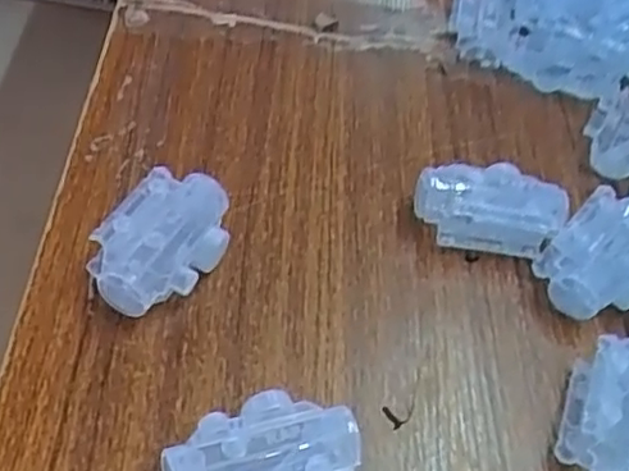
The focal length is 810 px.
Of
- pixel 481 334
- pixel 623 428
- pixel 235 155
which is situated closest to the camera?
pixel 623 428

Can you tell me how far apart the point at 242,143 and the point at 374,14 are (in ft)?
0.486

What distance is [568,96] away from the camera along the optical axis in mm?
473

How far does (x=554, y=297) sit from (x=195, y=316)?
0.162 meters

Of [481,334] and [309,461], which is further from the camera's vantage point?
[481,334]

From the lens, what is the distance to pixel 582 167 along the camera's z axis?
17.55 inches

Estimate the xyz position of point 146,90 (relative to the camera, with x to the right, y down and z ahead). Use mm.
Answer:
(-88, -76, 421)

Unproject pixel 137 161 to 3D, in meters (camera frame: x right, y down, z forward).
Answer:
(-0.086, -0.036, 0.391)

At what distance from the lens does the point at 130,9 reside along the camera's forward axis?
1.498 feet

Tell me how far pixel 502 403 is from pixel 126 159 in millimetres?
207

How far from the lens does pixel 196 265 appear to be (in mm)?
345

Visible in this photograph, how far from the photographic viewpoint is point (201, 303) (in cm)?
34.6

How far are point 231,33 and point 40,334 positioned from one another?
0.220 metres

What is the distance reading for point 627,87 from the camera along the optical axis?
1.557 feet

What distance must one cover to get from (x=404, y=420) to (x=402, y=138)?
160 millimetres

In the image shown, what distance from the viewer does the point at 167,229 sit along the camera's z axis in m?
0.335

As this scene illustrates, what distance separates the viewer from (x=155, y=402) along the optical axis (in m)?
0.316

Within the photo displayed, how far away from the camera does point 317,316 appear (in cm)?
35.3

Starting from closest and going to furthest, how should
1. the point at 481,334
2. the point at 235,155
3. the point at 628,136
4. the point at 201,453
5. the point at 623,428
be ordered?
the point at 201,453
the point at 623,428
the point at 481,334
the point at 235,155
the point at 628,136

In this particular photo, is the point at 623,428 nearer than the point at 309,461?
No

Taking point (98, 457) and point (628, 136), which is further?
point (628, 136)

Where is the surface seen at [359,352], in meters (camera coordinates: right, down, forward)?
(0.019, 0.049, 0.343)

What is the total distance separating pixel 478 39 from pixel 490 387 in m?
0.224
